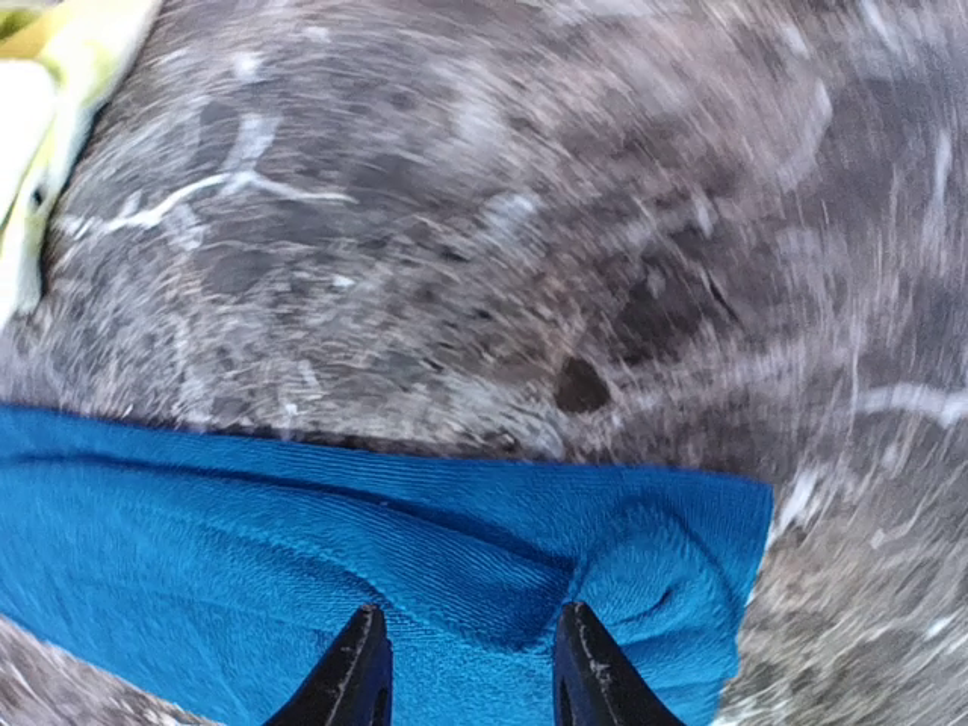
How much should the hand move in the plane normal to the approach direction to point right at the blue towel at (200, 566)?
9.5 cm to the left / 4.3 cm down
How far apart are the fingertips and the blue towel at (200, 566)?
11.4 cm
